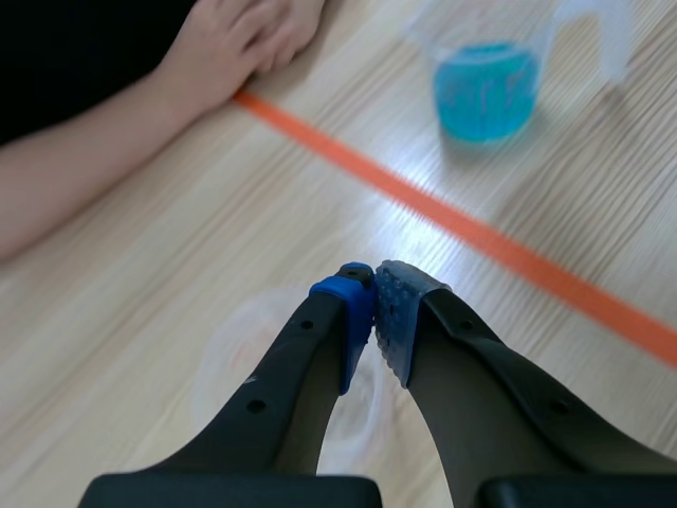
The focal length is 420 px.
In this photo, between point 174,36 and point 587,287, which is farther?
point 174,36

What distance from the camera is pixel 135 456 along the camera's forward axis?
287 millimetres

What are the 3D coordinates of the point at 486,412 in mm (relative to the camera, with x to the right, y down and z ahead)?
(27, 28, 76)

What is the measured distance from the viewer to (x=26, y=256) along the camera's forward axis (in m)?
0.421

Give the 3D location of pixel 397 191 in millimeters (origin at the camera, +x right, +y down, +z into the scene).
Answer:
(44, -56, 326)

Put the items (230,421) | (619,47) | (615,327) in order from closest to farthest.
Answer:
(230,421), (615,327), (619,47)

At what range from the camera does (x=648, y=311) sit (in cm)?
23.7

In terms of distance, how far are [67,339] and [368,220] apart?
278 millimetres

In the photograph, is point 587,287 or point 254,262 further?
point 254,262

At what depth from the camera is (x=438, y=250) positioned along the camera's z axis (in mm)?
293

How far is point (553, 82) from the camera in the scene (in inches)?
13.00

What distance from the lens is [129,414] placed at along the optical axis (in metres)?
0.304

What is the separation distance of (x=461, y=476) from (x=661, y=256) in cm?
23.8

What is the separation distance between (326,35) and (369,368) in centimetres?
36.1

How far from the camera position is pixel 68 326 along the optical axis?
14.24 inches

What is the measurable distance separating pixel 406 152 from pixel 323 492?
0.323 metres

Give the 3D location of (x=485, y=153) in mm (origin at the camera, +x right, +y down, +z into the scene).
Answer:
(110, -83, 318)

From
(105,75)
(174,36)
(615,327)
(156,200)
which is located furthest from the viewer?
(174,36)

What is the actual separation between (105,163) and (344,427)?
33.9 cm

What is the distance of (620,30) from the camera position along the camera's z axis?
0.315 meters

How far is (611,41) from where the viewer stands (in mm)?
309

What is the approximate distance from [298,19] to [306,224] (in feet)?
0.738

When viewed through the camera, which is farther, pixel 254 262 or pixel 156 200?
pixel 156 200
